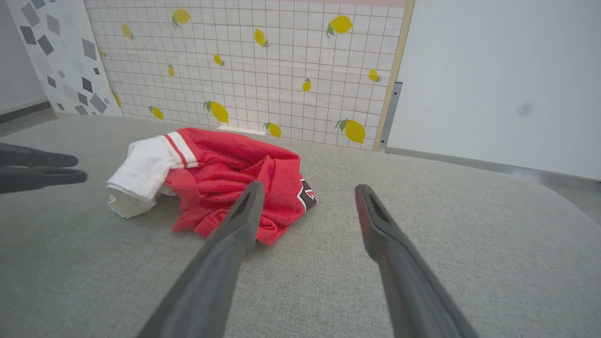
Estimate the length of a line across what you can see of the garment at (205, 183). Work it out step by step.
Real size ≈ 19.2 cm
Edges: (117, 171), (316, 198)
Size in pixels = sqrt((316 - 117)^2 + (198 - 171)^2) = 201 px
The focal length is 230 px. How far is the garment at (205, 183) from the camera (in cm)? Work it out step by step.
Depth = focal length * real size / size in pixels = 230 * 19.2 / 201 = 22.0 cm
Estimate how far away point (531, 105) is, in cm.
86.3
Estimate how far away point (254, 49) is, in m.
0.84
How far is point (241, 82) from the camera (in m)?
0.92
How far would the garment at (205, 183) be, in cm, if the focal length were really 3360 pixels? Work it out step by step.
Depth = focal length * real size / size in pixels = 3360 * 19.2 / 201 = 321.0 cm
